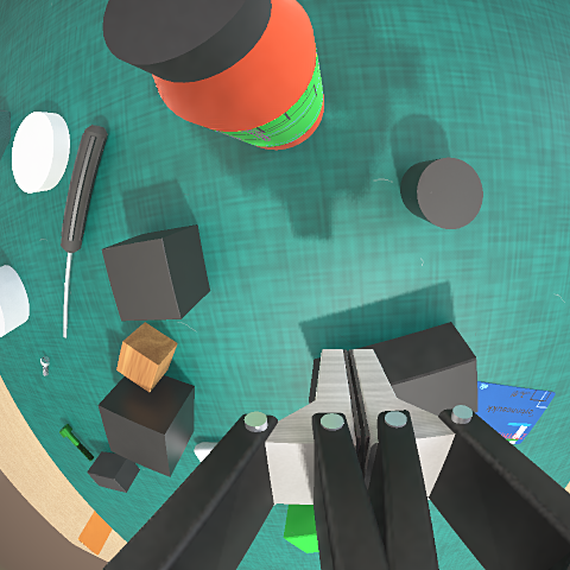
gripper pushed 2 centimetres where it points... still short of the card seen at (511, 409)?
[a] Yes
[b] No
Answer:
a
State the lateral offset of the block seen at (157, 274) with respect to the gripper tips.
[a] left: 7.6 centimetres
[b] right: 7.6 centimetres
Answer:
a
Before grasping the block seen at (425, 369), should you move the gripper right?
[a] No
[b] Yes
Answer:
b
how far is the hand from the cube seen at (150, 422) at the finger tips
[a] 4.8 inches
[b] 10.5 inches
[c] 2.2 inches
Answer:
a
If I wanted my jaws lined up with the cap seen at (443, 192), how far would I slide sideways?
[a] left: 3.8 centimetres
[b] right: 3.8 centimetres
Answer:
b
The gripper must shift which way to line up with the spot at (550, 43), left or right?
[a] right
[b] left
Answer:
a
